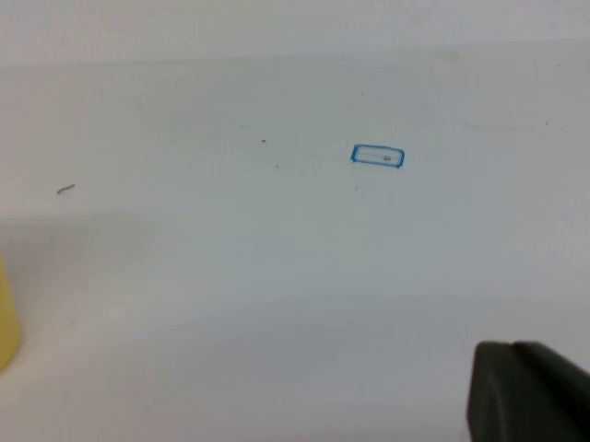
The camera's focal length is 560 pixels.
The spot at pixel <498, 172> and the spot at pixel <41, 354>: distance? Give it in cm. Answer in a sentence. The distance separating the spot at pixel <498, 172> and the spot at pixel <41, 354> is roughly 31.4 centimeters.
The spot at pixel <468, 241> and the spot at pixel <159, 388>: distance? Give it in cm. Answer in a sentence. The distance separating the spot at pixel <468, 241> and the spot at pixel <159, 388> is roughly 20.2 centimeters.
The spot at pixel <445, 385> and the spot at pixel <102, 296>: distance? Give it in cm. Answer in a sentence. The distance separating the spot at pixel <445, 385> and the spot at pixel <102, 296> is roughly 19.4 centimeters.
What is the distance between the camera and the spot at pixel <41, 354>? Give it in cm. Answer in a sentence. The distance between the camera and the spot at pixel <41, 354> comes out to 29.3 centimeters.
